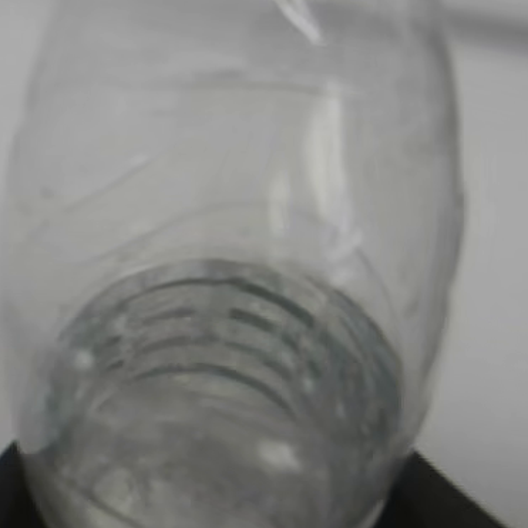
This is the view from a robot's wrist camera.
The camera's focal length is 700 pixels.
The horizontal and vertical correction to target the bottle at x=236, y=195 is 13 mm right and 7 mm up.
The photo places the bottle at x=236, y=195 at a depth of 269 mm.
